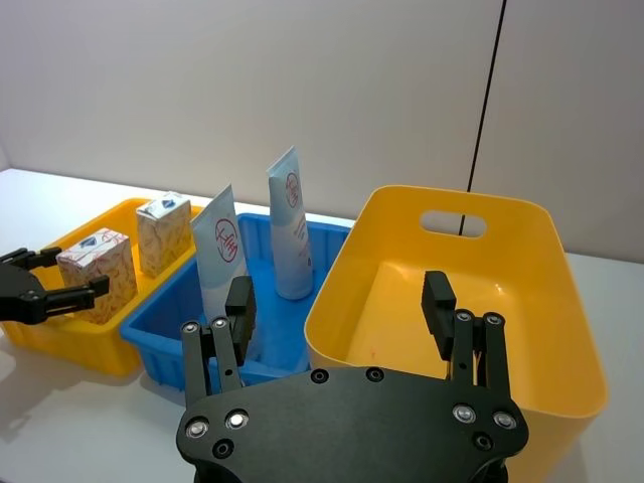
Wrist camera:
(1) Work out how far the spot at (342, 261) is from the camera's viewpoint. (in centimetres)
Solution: Roughly 34.8 cm from the viewpoint.
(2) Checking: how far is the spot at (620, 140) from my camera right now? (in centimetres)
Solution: It's about 44.3 cm away.
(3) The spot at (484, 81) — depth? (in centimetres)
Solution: Roughly 45.9 cm from the viewpoint.
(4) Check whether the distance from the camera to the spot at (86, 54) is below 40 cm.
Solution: nope
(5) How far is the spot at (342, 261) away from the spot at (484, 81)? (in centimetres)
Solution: Close to 28.9 cm.
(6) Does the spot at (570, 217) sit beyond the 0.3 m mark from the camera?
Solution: yep
